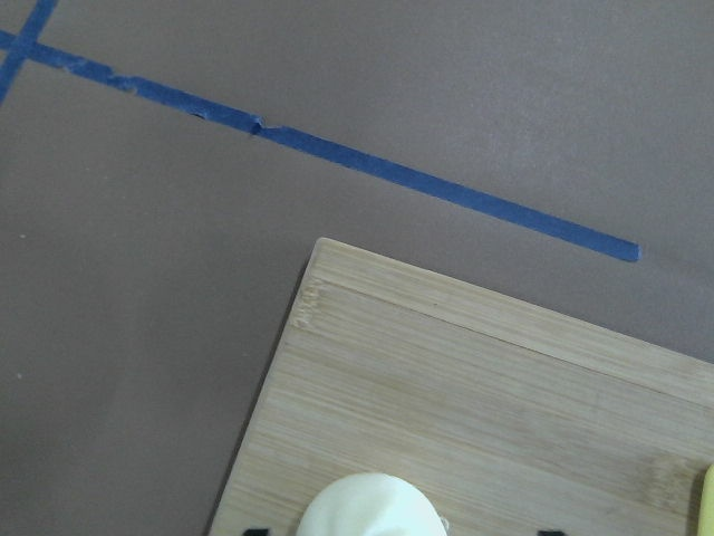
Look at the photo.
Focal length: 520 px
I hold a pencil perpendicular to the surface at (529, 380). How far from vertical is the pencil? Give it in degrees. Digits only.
0
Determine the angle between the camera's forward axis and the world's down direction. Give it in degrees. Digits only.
12
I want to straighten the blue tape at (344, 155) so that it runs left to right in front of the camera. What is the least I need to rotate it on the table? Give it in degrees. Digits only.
19
